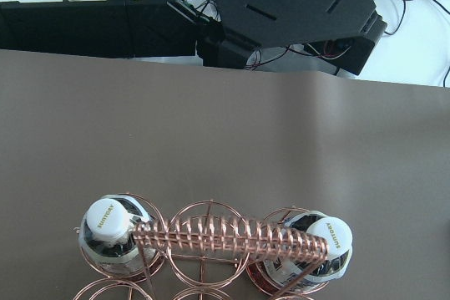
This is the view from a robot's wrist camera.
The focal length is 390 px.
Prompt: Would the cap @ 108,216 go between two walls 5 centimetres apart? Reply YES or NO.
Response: YES

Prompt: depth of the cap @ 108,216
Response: Estimated at 295 millimetres.

